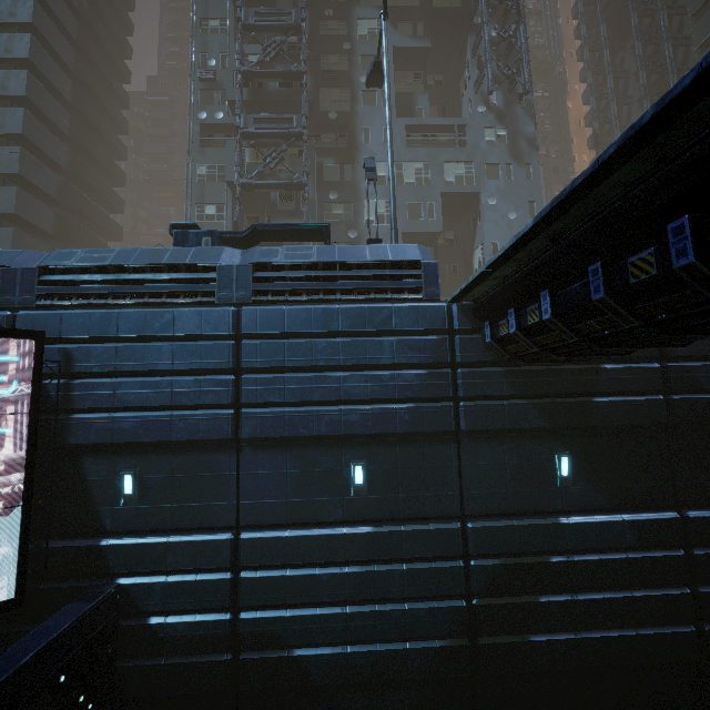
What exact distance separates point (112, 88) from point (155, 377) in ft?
140

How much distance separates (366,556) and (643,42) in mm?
49498

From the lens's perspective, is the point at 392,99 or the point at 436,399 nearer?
the point at 436,399

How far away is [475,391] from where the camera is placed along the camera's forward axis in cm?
980

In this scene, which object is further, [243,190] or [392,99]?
[392,99]

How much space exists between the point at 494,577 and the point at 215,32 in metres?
37.8

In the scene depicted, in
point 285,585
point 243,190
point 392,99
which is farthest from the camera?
point 392,99

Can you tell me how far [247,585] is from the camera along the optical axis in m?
8.96

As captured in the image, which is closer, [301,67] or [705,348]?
[705,348]

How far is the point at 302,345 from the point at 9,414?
723 cm

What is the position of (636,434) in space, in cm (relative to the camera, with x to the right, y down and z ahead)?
(796, 224, 1005)

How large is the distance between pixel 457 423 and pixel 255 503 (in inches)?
232

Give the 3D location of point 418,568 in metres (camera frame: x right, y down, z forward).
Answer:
(1.65, 5.52, 9.17)

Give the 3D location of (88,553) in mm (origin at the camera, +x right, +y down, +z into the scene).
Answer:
(-6694, 4968, 8906)

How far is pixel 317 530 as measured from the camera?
30.3 feet

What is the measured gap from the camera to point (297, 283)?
10.3m

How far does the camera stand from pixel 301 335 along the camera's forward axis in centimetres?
991

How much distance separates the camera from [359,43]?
27.2m

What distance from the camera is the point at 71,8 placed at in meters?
30.8

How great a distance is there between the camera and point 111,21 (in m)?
35.7

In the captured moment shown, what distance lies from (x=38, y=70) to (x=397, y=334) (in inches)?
1448

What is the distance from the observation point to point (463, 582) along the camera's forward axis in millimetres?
9172

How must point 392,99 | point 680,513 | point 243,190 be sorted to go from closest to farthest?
point 680,513, point 243,190, point 392,99
